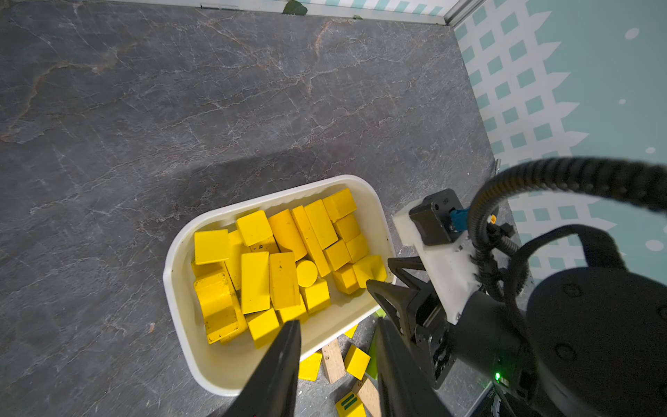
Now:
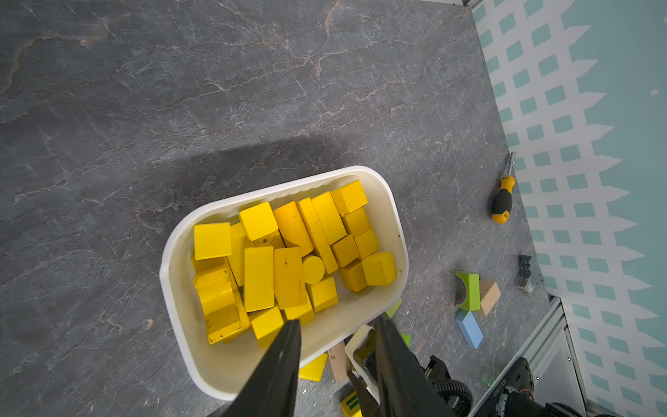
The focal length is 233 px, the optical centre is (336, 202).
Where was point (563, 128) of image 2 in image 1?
[543, 135]
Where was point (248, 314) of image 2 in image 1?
[245, 316]
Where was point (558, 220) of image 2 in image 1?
[545, 223]
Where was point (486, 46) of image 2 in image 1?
[469, 61]
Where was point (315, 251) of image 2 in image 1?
[308, 256]
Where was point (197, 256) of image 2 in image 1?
[197, 261]
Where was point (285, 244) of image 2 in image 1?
[279, 249]
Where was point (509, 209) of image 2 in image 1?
[496, 213]
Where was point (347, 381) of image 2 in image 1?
[342, 382]
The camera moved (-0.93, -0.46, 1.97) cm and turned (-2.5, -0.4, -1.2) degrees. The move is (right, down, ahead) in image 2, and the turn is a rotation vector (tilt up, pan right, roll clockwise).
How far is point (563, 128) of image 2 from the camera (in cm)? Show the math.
In image 1: (543, 135)
Lens distortion: small
Without the rotation = (543, 135) rotated by (2.5, 0.4, 1.2) degrees = (550, 128)
Shift in x = 550 - 563 = -13 px
Pixels from centre = 550 - 336 = 214 px
Depth = (focal length * move right - pixels from centre * move ahead) / shift = (233 * (-0.93) - 214 * 1.97) / (-13) = (-216.69 - 421.58) / (-13) = -638.27 / (-13) = 49.1 cm
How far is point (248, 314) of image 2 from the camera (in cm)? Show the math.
In image 1: (245, 316)
Lens distortion: small, but non-square pixels can throw off triangulation
Estimated depth ~ 24.7 cm
